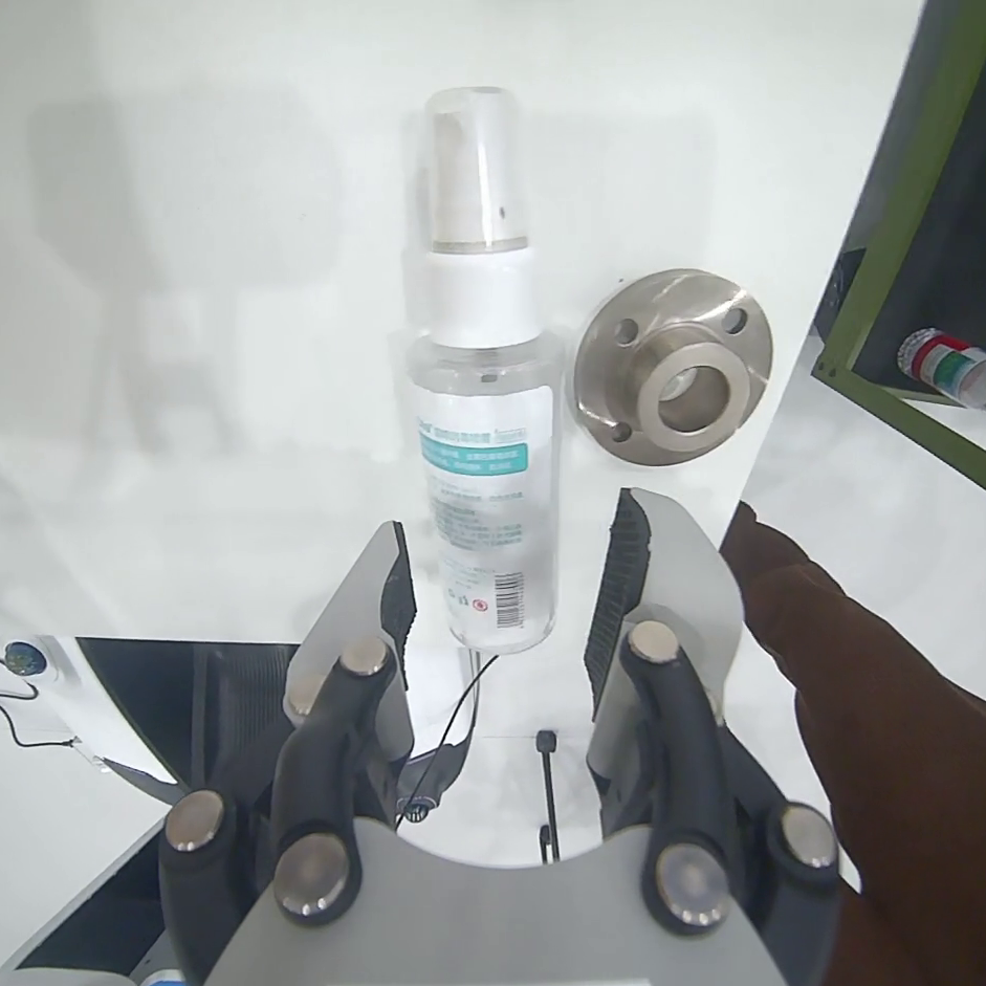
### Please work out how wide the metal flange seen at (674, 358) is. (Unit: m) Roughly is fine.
roughly 0.06 m

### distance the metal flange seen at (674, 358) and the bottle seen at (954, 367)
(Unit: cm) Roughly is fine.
roughly 69 cm

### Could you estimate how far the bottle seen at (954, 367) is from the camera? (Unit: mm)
roughly 567 mm

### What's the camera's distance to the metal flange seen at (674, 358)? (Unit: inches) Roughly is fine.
roughly 5 in

